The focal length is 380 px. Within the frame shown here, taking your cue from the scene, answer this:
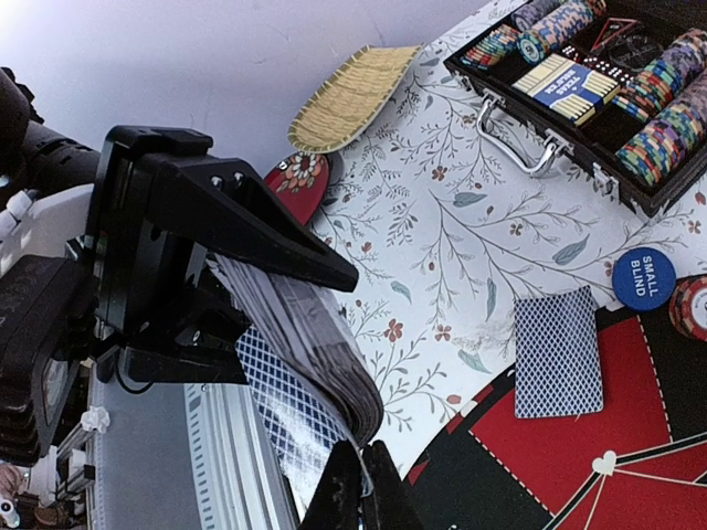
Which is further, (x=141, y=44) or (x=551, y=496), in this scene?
(x=141, y=44)

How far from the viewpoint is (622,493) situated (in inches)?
6.26

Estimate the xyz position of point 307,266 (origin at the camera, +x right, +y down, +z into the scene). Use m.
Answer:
(-0.017, 0.001, 0.131)

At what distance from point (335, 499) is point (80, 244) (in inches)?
4.97

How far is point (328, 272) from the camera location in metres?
0.14

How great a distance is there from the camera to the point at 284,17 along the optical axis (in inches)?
18.23

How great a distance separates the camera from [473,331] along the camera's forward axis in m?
0.28

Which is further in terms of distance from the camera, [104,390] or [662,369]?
[104,390]

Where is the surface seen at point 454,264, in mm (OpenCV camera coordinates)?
(84, 1, 311)

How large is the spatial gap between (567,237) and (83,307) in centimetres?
29.6

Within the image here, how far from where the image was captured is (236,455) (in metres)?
0.35

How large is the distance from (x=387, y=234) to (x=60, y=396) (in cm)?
32.3

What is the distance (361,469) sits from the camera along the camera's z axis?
0.08 m

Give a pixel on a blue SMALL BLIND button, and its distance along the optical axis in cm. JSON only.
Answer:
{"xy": [644, 277], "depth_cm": 20.5}

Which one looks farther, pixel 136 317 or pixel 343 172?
pixel 343 172

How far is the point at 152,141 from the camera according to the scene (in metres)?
0.12

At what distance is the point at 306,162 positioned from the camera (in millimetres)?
500

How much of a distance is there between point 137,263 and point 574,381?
0.816ft
